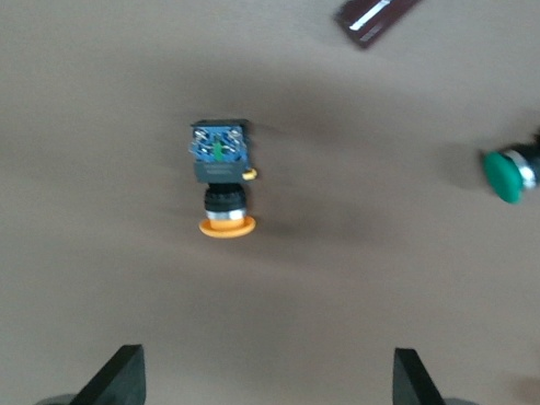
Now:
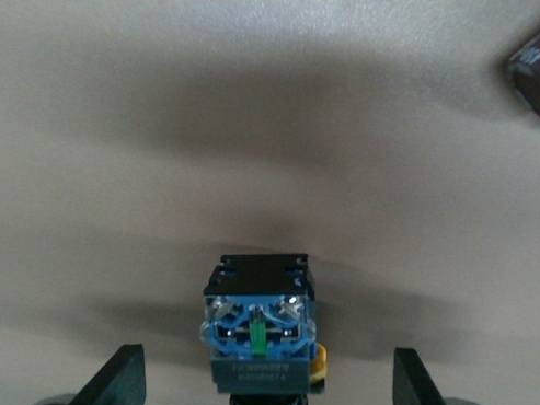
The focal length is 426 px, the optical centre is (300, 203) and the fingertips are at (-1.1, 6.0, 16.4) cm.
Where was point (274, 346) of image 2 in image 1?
[225, 155]
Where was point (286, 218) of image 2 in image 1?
[234, 100]
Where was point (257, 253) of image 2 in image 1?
[220, 118]
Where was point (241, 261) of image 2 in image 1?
[211, 119]
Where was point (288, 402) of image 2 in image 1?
[233, 190]
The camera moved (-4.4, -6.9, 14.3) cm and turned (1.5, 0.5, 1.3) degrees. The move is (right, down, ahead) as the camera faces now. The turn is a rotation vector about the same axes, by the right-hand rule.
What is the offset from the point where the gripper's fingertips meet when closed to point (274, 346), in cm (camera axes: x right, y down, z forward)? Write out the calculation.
Same point in image 1: (225, 155)
Lens distortion: small
Without the rotation = (225, 155) rotated by (-1.5, -0.5, -1.3) degrees = (220, 168)
Shift in y = 168 − 346 = -178 px
Pixels from centre = 168 − 203 = -35 px
Depth = (focal length × move down − pixels from centre × move ahead) ÷ shift = (426 × (-6.9) − (-35) × 14.3) ÷ (-178) = (-2939.4 − (-500.5)) ÷ (-178) = -2438.9 ÷ (-178) = 13.7 cm
Right of the camera = (x − centre x) × depth ÷ focal length = (274 − 300) × 13.7 ÷ 426 = -0.8 cm
Down from the camera = (y − centre y) × depth ÷ focal length = (346 − 203) × 13.7 ÷ 426 = 4.6 cm
From the fingertips = (right, down, depth) − fingertips = (-0.8, 4.6, 13.7) − (-1.1, 6.0, 16.4) = (0.3, -1.4, -2.7) cm
If I closed now, would that point be between the fingertips? maybe
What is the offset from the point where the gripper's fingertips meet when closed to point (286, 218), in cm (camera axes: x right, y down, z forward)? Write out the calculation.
Same point in image 1: (234, 100)
Lens distortion: small
Without the rotation = (234, 100) rotated by (-1.5, -0.5, -1.3) degrees = (228, 113)
Shift in y = 113 − 218 = -105 px
Pixels from centre = 113 − 203 = -90 px
Depth = (focal length × move down − pixels from centre × move ahead) ÷ shift = (426 × (-6.9) − (-90) × 14.3) ÷ (-105) = (-2939.4 − (-1287)) ÷ (-105) = -1652.4 ÷ (-105) = 15.7 cm
Right of the camera = (x − centre x) × depth ÷ focal length = (286 − 300) × 15.7 ÷ 426 = -0.5 cm
Down from the camera = (y − centre y) × depth ÷ focal length = (218 − 203) × 15.7 ÷ 426 = 0.6 cm
From the fingertips = (right, down, depth) − fingertips = (-0.5, 0.6, 15.7) − (-1.1, 6.0, 16.4) = (0.6, -5.4, -0.7) cm
If I closed now, would that point be between the fingertips? no
